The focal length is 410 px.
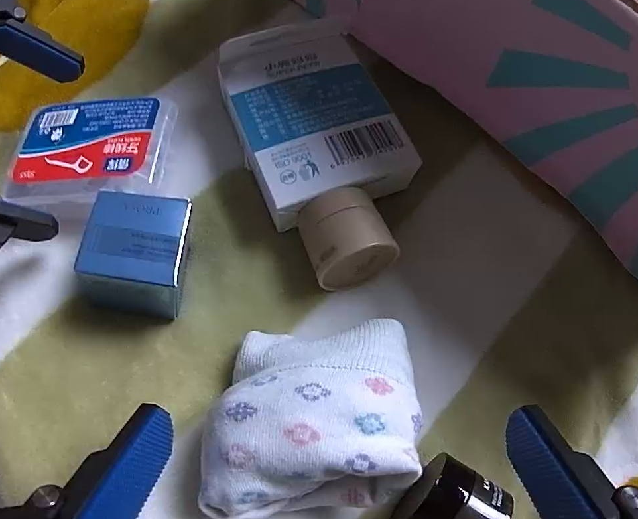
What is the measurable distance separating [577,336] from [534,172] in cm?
8.0

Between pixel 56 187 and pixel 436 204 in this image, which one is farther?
pixel 436 204

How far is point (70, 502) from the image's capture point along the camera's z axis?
0.062 m

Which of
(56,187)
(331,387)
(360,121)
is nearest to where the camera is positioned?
(331,387)

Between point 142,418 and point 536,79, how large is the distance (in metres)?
0.189

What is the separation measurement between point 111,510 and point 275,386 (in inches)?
2.35

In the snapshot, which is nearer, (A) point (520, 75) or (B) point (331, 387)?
(B) point (331, 387)

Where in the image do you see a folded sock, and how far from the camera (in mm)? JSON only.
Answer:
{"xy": [317, 427], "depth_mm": 104}

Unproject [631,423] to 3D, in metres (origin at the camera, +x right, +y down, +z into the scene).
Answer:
(0.146, 0.074, 0.136)

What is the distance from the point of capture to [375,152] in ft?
0.548

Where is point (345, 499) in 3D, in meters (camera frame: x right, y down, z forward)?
(0.008, 0.076, 0.112)

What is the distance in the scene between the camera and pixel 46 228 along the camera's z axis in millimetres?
131

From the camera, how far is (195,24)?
0.687 feet

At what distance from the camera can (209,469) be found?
0.348 feet

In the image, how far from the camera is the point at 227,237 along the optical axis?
0.170m

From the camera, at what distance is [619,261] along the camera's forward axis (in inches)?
6.55

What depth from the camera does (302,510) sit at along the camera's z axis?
12.4cm

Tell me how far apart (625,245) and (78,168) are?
0.247m
